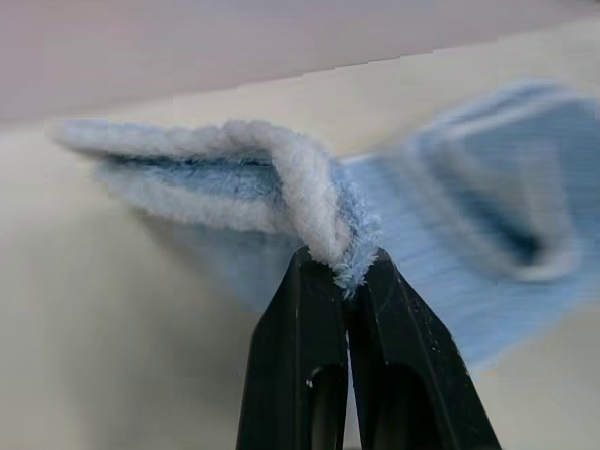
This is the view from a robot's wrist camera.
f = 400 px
What's the z-distance of the surface at (x=472, y=353) from the camera, in cm? 15.9 centimeters
What's the z-distance of the surface at (x=331, y=406) from the camera, in cm? 6.3 centimeters
What's the z-distance of the towel at (x=464, y=221) from the camera, in cm? 20.4 centimeters
What's the z-distance of the surface at (x=306, y=243) from the camera, in cm? 7.8 centimeters
